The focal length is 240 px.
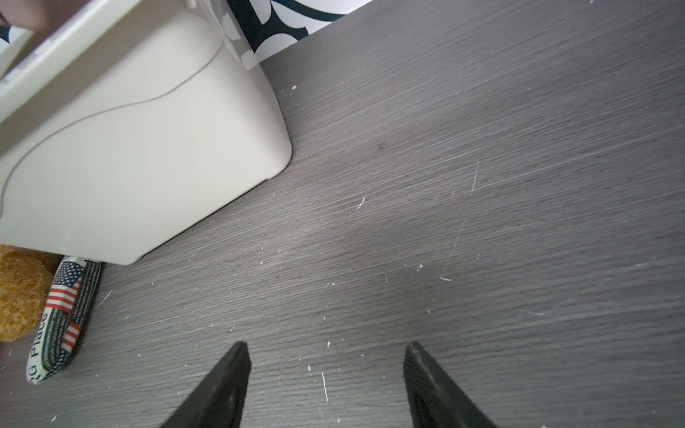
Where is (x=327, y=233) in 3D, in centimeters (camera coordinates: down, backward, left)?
(1.5, -22.1, 0.4)

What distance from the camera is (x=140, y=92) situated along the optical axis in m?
0.157

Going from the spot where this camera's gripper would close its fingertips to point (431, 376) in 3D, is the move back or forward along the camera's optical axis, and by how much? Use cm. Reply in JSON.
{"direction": "back", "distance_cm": 2.6}

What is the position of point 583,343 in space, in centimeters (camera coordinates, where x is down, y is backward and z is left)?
(6.4, -13.0, -13.6)

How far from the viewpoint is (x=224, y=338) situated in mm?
217

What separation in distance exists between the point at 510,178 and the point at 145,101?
0.868 ft

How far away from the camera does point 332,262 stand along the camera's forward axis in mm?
207

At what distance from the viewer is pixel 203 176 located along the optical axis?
0.230 meters

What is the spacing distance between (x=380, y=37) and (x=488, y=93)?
17.2 cm

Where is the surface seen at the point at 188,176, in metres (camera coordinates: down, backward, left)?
(-0.034, -0.223, 0.133)

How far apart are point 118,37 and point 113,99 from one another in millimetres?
38

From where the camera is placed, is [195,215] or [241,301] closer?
[241,301]

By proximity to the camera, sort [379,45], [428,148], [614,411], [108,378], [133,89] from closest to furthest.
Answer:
[614,411] → [133,89] → [428,148] → [108,378] → [379,45]

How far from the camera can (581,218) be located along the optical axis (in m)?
0.153

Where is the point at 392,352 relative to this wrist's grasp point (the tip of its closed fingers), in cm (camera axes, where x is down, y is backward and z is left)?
(3.6, -6.7, -4.1)

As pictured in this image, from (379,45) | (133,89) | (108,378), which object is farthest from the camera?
(379,45)

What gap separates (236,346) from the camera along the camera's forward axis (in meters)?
0.083

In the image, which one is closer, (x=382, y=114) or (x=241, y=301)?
(x=241, y=301)

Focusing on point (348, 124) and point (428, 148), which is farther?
point (348, 124)

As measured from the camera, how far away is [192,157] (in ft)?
0.686

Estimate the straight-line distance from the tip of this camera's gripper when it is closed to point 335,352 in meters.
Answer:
0.092

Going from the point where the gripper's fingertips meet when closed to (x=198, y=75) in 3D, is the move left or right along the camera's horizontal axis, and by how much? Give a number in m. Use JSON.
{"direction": "left", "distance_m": 0.092}

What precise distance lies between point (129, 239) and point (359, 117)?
0.918ft

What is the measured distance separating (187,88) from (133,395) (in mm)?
265

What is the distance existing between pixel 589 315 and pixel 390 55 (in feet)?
0.963

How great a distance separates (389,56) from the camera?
294 mm

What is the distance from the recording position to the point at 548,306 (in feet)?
0.463
